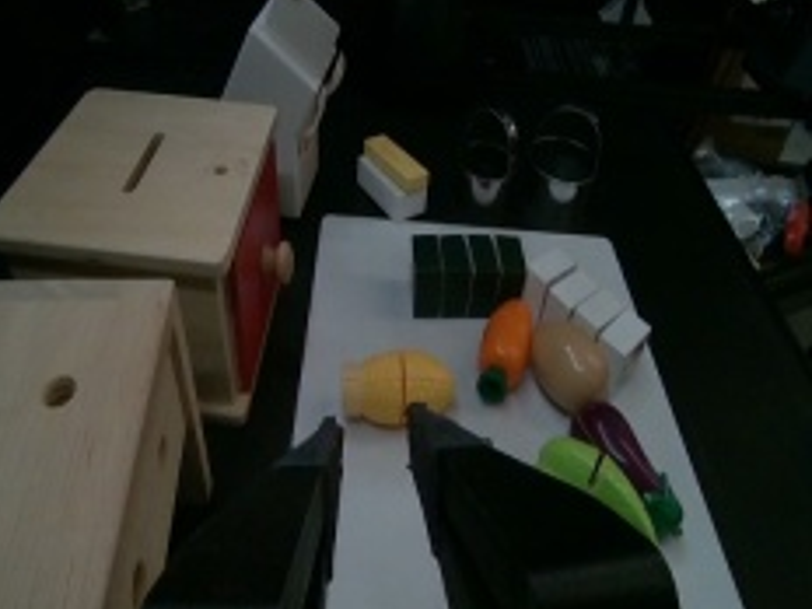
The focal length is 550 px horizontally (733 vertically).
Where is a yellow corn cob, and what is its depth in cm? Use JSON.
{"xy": [379, 390], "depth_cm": 34.3}
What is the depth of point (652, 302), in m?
0.445
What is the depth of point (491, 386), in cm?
36.9
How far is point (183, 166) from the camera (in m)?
0.343
